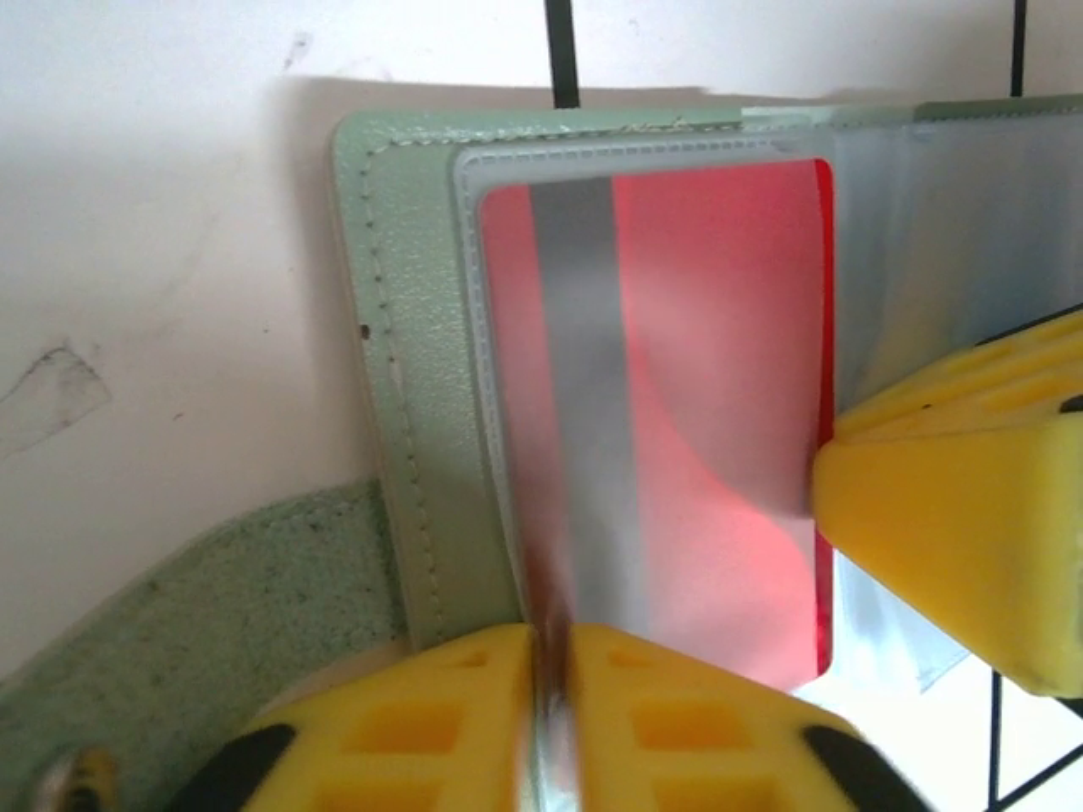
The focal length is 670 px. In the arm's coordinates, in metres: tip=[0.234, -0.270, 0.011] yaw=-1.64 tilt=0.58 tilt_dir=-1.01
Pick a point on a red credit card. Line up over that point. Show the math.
Red credit card: pixel (711, 389)
Where the gripper would land: (548, 653)
Gap right in the picture ≈ 0.026 m
Gap up in the picture ≈ 0.036 m
Picture right, in the arm's axes = (cos(yaw), sin(yaw)) = (cos(-1.64), sin(-1.64)) = (-0.069, -0.998)
Picture up, in the arm's axes = (-sin(yaw), cos(yaw)) = (0.998, -0.069)
Move = gap right × picture right + gap up × picture up = 0.026 × (-0.069, -0.998) + 0.036 × (0.998, -0.069) = (0.034, -0.028) m
Target = tip + move = (0.234, -0.270) + (0.034, -0.028) = (0.268, -0.298) m
Length of the move = √(0.034² + (-0.028)²) = 0.044 m
Lined up to begin with (within 0.02 m)? 0.044 ≥ 0.02, so no
